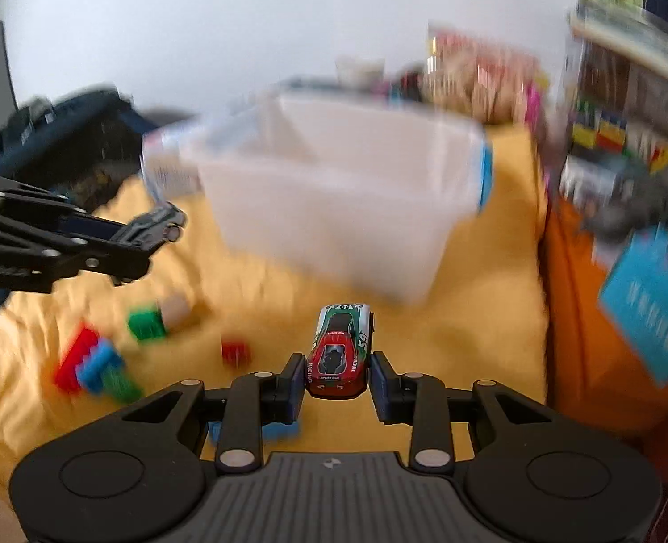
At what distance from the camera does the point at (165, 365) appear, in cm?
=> 26.5
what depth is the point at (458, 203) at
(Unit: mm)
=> 212
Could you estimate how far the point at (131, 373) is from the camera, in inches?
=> 10.1
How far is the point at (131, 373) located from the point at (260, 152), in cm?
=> 29.9
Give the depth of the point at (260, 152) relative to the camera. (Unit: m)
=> 0.401
